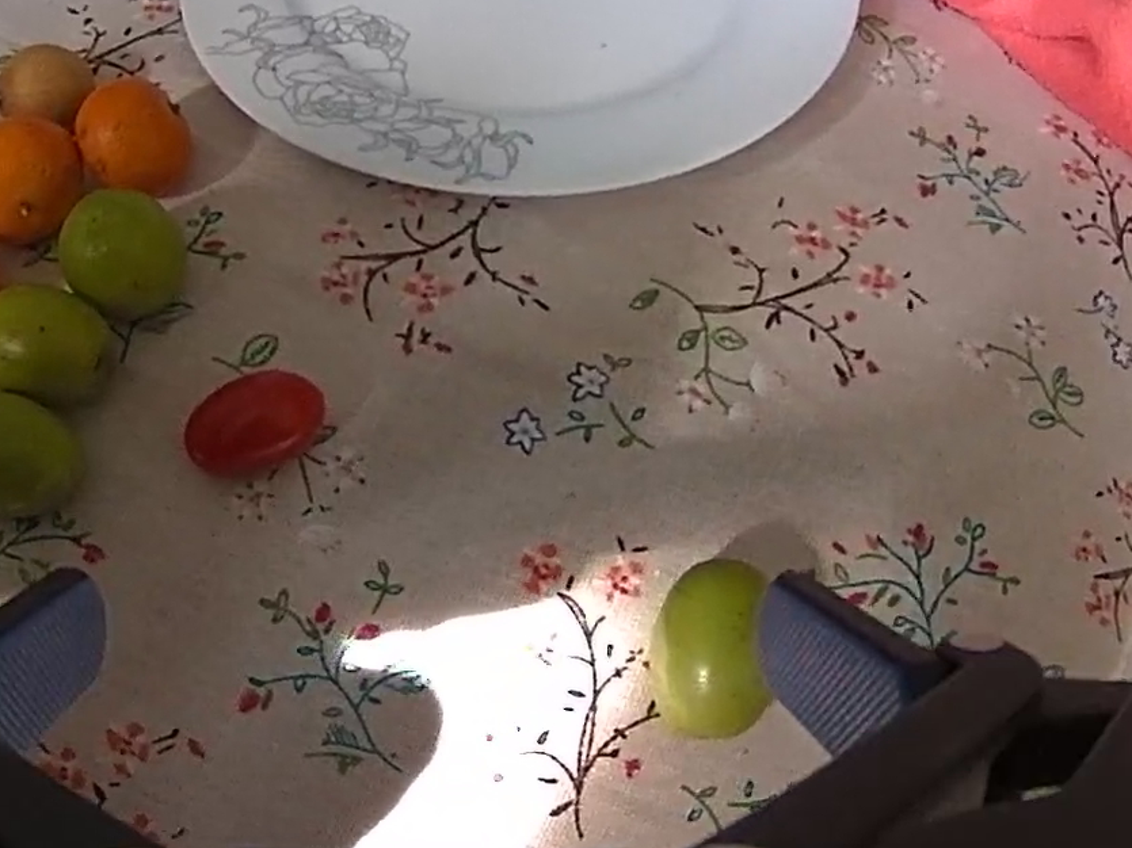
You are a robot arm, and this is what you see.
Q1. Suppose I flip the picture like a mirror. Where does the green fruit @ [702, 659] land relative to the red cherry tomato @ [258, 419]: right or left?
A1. Left.

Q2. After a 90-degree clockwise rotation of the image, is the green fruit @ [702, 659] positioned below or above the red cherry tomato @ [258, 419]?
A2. Below.

